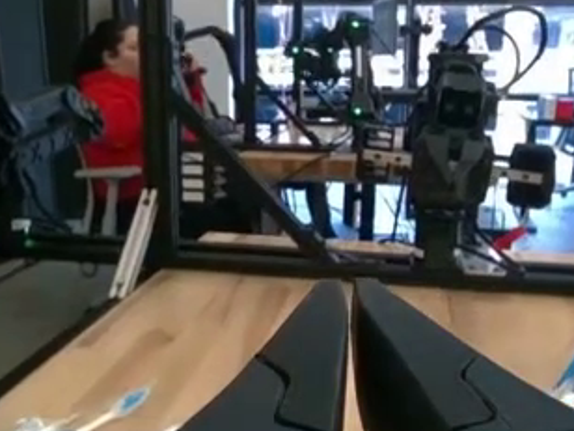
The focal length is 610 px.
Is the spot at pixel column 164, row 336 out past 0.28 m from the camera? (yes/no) Yes
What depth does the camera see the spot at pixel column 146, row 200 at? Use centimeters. 78.2
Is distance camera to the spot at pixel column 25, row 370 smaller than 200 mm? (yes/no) No
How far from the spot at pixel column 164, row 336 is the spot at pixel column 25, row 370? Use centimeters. 13.0
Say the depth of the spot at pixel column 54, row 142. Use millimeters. 916
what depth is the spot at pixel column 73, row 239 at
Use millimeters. 862
